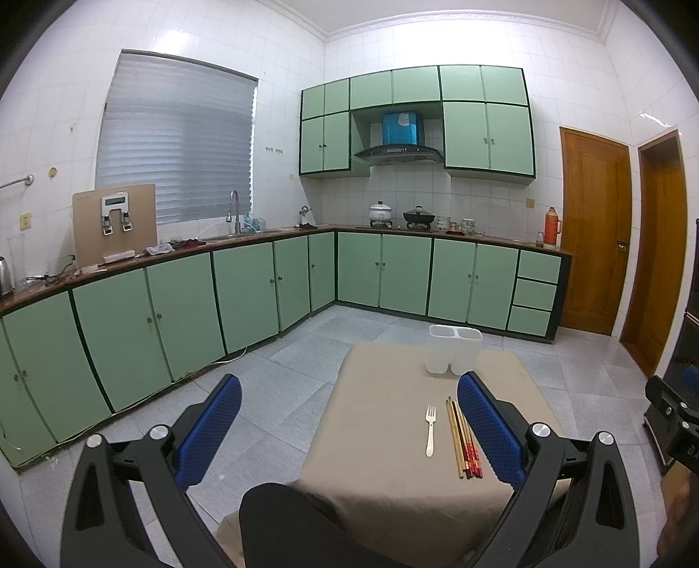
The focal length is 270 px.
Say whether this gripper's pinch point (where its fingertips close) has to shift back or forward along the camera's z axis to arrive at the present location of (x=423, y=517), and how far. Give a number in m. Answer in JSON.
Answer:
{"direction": "forward", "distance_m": 0.202}

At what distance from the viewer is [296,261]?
6.907 feet

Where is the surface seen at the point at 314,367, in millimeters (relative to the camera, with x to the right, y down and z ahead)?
(-220, 444, 1648)

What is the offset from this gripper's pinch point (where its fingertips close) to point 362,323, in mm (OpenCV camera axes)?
(115, 190, 2206)

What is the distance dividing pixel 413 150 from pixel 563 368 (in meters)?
2.14

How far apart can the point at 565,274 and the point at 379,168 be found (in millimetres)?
2142

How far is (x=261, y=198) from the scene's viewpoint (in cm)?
232.7

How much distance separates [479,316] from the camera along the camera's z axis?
2074 mm

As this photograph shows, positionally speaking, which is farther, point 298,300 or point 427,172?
point 427,172

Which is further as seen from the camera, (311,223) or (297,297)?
(311,223)

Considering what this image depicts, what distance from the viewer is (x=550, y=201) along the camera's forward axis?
1.90m

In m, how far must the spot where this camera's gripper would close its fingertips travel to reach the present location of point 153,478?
0.10

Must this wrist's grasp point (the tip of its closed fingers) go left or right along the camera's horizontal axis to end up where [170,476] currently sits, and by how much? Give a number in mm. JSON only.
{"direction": "left", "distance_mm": 53}

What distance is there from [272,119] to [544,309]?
9.997 feet

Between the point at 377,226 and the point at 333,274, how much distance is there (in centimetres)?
64.0

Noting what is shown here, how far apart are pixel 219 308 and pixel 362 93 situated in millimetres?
2328

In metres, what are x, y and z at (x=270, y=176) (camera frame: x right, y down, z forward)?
(-0.773, -1.187, 2.372)

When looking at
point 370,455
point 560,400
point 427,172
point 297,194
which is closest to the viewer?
point 370,455

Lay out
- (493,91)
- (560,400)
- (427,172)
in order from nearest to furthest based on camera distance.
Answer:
(560,400)
(493,91)
(427,172)

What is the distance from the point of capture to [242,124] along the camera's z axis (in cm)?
191.8

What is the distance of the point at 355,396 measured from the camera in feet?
2.09

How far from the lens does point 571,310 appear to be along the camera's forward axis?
2.02 meters

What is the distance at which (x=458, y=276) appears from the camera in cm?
207.9

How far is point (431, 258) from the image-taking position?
216.2 centimetres

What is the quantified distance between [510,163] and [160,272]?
252.2 centimetres

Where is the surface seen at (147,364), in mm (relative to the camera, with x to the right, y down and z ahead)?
(-1091, 360, 1112)

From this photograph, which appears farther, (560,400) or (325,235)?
(325,235)
